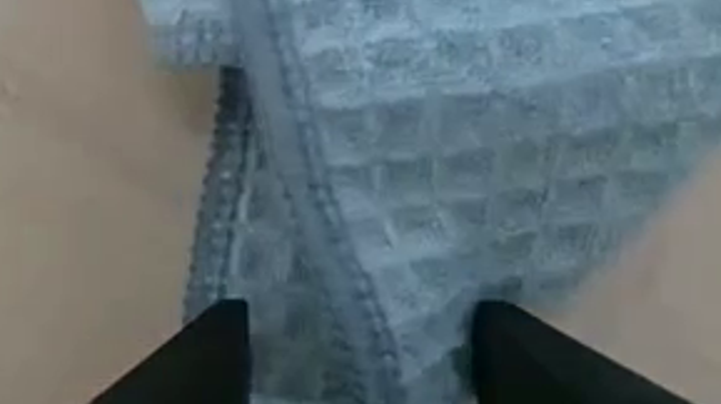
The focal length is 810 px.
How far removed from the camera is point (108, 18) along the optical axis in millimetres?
119

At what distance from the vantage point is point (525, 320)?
10.0 centimetres

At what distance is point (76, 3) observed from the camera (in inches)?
4.68

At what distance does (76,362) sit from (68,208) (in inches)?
0.86

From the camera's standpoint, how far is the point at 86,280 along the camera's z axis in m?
0.113

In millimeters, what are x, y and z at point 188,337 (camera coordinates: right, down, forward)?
(-19, 15, 91)

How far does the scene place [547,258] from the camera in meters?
0.105

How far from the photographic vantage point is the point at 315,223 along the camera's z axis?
0.322 feet

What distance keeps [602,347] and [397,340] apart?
0.103ft

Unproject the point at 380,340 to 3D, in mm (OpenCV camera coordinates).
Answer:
(2, 17, 100)

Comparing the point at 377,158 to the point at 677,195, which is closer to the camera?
the point at 377,158

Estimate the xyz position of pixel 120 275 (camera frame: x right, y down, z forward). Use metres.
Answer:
(-0.034, 0.010, 0.113)

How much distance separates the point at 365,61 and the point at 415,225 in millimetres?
20

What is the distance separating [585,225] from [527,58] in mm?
23

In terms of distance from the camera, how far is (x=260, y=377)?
105mm

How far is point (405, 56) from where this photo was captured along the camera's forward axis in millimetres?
95

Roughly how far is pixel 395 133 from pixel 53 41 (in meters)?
0.056

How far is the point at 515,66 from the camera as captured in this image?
0.315 feet
